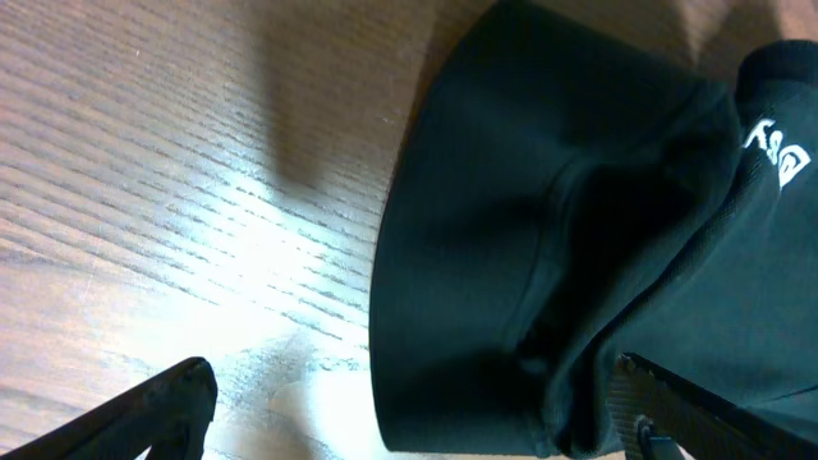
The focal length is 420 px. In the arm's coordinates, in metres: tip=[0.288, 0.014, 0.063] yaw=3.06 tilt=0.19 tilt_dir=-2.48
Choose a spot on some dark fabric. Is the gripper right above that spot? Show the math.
Dark fabric: at (580, 240)
Spot straight below the gripper: (384, 255)
Gap right in the image ≈ 0.075 m
Gap up in the image ≈ 0.008 m
Image right, in the arm's axes = (cos(yaw), sin(yaw)) = (cos(3.06), sin(3.06)) = (-0.997, 0.082)
Image up, in the arm's axes = (-sin(yaw), cos(yaw)) = (-0.082, -0.997)
Move = gap right × image right + gap up × image up = 0.075 × (-0.997, 0.082) + 0.008 × (-0.082, -0.997) = (-0.075, -0.002) m
Target = tip + move = (0.288, 0.014) + (-0.075, -0.002) = (0.213, 0.012) m
Distance to move = √((-0.075)² + (-0.002)²) = 0.075 m
Lined up (within 0.02 m)? 0.075 ≥ 0.02, so no
